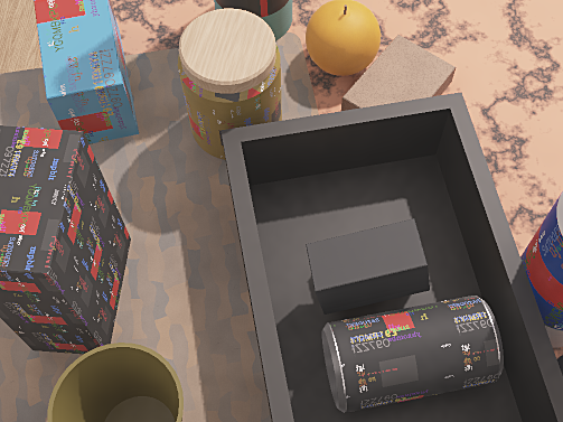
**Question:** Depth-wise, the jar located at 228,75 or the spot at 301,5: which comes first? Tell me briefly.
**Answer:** The jar located at 228,75 is closer.

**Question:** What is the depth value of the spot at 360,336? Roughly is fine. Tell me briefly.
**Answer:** It's 543 millimetres away.

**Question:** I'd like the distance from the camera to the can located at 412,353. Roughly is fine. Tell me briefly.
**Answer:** About 537 millimetres.

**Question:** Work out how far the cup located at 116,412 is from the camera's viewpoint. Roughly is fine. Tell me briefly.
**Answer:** Approximately 586 millimetres.

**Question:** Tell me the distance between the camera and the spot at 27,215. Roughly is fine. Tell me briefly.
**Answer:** Its depth is about 480 millimetres.

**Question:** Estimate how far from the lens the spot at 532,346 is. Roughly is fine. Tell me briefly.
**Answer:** It's about 530 millimetres away.

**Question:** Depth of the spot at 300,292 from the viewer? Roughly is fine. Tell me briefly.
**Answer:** Its depth is about 628 millimetres.

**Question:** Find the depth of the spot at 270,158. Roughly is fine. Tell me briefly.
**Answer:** About 641 millimetres from the camera.

